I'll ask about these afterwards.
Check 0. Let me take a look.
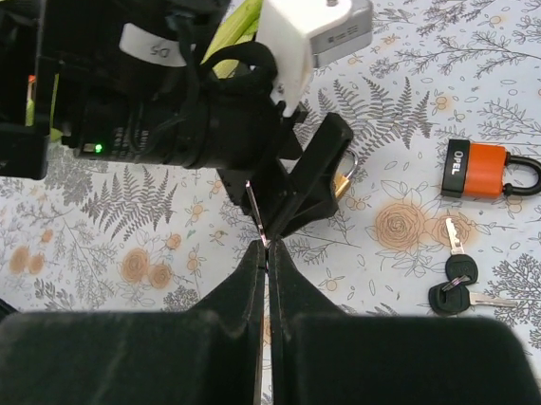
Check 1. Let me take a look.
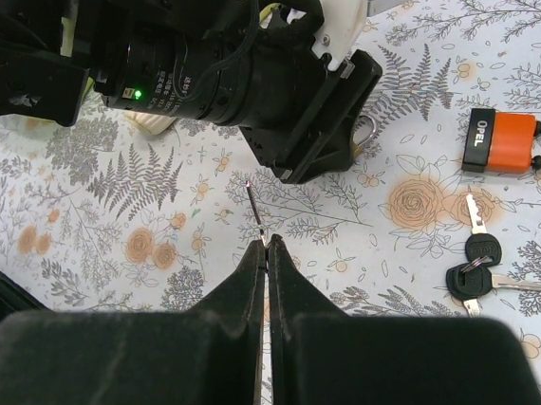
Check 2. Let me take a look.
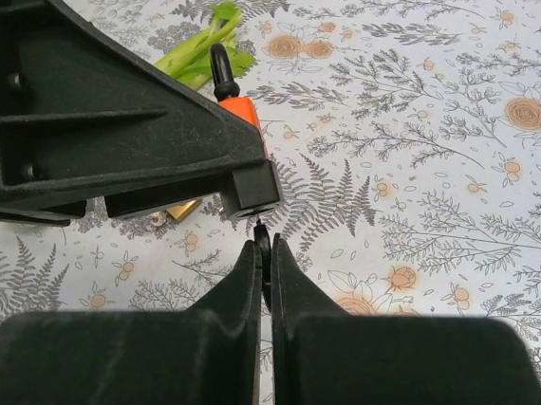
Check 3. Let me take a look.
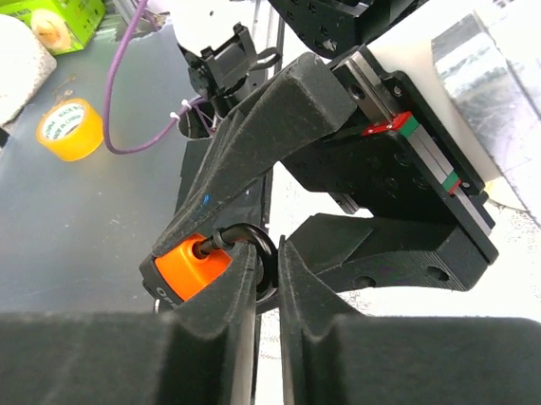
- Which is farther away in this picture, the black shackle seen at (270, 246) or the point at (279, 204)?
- the point at (279, 204)
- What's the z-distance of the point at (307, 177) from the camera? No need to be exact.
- approx. 186 mm
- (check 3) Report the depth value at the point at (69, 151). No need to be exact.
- approx. 582 mm
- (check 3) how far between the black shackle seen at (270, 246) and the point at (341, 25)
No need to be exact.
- approx. 119 mm
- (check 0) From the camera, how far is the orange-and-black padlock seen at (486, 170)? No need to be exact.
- approx. 281 mm
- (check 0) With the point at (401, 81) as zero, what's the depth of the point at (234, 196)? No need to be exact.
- approx. -88 mm
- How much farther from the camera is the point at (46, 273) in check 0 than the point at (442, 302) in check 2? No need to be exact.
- 196 mm
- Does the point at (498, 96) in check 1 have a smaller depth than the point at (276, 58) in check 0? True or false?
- false
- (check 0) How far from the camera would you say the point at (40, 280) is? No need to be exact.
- approx. 484 mm
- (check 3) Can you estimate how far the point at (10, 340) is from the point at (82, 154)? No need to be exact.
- approx. 632 mm
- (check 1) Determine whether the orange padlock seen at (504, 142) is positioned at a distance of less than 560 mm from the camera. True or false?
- true
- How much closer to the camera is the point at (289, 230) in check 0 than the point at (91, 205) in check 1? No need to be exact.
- 183 mm
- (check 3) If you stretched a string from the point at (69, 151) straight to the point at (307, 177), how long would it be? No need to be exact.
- approx. 523 mm
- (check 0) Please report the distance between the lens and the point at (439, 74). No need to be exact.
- approx. 347 mm
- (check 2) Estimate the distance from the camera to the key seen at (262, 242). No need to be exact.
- approx. 138 mm
